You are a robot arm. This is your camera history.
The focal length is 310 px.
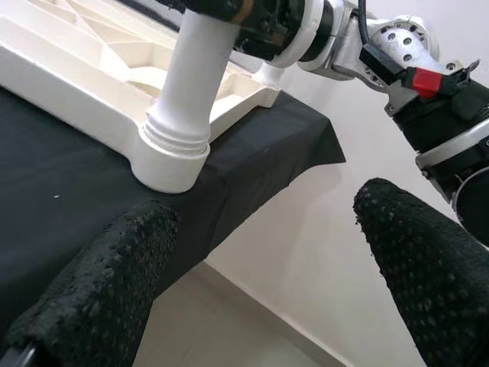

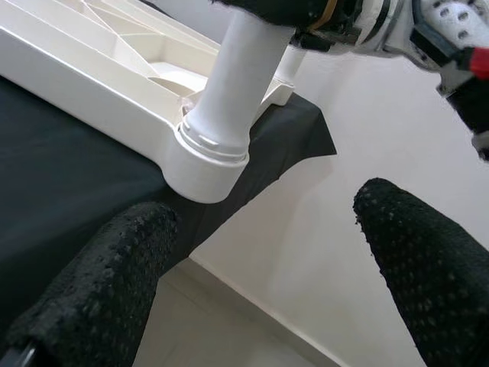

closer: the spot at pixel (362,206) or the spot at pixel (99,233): spot at pixel (99,233)
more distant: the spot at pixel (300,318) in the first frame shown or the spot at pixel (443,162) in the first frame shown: spot at pixel (300,318) in the first frame shown
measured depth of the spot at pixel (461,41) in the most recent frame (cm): 22
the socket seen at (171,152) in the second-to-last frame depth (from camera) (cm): 25
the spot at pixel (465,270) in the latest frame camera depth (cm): 6
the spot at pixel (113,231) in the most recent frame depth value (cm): 7
